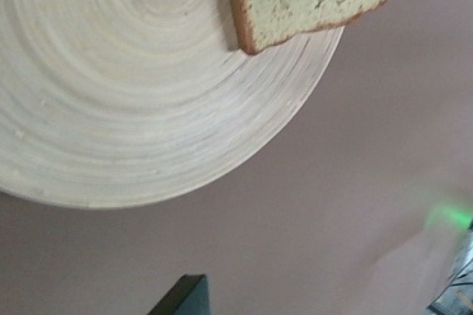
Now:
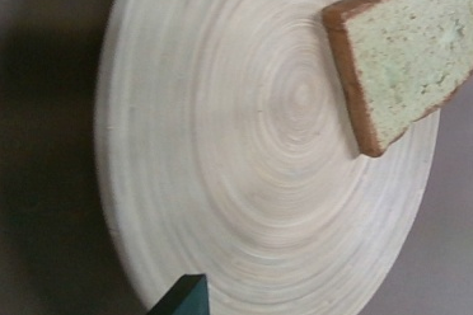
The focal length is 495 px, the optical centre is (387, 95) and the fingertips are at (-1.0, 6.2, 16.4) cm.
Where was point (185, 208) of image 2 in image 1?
out of view
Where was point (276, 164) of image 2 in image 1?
[123, 28]
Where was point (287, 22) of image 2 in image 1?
out of view
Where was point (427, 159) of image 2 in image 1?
[316, 75]
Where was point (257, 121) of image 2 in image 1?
out of view
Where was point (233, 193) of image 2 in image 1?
[56, 39]
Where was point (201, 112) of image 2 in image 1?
out of view
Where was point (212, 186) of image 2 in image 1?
[27, 24]
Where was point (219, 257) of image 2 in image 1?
[20, 92]
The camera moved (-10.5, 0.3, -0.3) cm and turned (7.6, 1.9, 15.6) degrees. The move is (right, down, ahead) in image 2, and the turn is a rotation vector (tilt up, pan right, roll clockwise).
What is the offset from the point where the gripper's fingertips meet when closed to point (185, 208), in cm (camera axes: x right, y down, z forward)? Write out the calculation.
Same point in image 1: out of view, so can't triangulate
Estimated depth ≈ 22.7 cm
Right of the camera = (x - centre x) * depth / focal length = (185 - 387) * 22.7 / 495 = -9.3 cm
Down from the camera = (y - centre y) * depth / focal length = (208 - 95) * 22.7 / 495 = 5.2 cm
From the fingertips = (right, down, depth) - fingertips = (-9.3, 5.2, 22.7) - (-1.0, 6.2, 16.4) = (-8.3, -1.0, 6.3) cm
Is that point where the fingertips would close? no
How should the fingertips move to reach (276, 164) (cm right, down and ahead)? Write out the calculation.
Same point in image 1: (123, 28)
Lens distortion: small
Without the rotation = (123, 28) rotated by (-7.6, -1.9, -15.6) degrees = (102, 170)
Shift in x = 102 - 276 = -174 px
Pixels from centre = 102 - 387 = -285 px
Depth = (focal length * move right - pixels from centre * move ahead) / shift = (495 * (-10.5) - (-285) * (-0.3)) / (-174) = (-5197.5 - 85.5) / (-174) = -5283 / (-174) = 30.4 cm
Right of the camera = (x - centre x) * depth / focal length = (276 - 387) * 30.4 / 495 = -6.8 cm
Down from the camera = (y - centre y) * depth / focal length = (164 - 95) * 30.4 / 495 = 4.2 cm
From the fingertips = (right, down, depth) - fingertips = (-6.8, 4.2, 30.4) - (-1.0, 6.2, 16.4) = (-5.8, -2.0, 14.0) cm
Is that point where the fingertips would close? no
